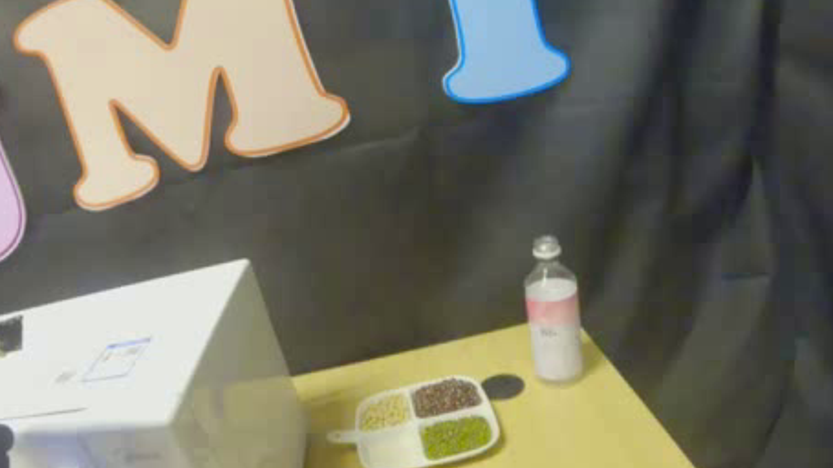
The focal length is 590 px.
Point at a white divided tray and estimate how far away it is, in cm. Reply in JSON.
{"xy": [425, 426], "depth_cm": 64.6}
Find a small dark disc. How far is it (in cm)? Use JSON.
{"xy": [504, 388], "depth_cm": 70.1}
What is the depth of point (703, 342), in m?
0.865
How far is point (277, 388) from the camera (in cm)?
60.4
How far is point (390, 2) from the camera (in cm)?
59.5
